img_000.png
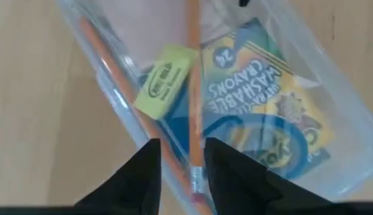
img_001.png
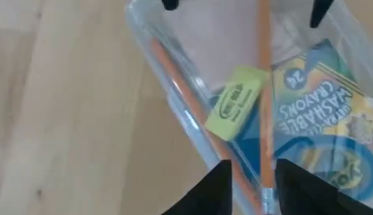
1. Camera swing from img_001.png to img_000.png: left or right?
right
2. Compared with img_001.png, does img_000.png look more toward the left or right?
right
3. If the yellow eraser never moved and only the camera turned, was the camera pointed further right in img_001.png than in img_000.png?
no
